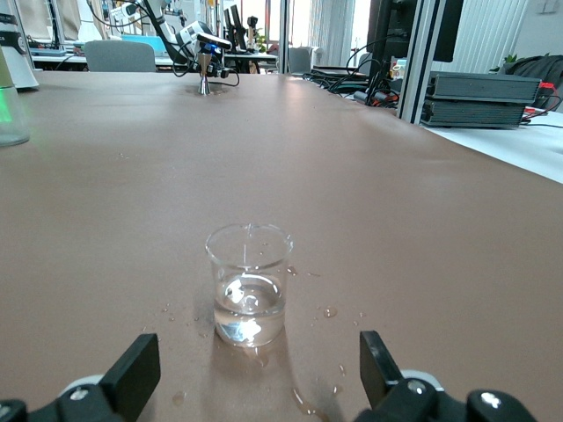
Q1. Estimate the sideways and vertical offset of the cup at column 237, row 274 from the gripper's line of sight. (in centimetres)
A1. The lateral and vertical move bringing the gripper in line with the cup at column 237, row 274 is 2 cm left and 1 cm up.

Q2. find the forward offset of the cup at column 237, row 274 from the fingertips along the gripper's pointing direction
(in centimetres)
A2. The remaining forward travel before the fingers are even with the cup at column 237, row 274 is 7 cm.

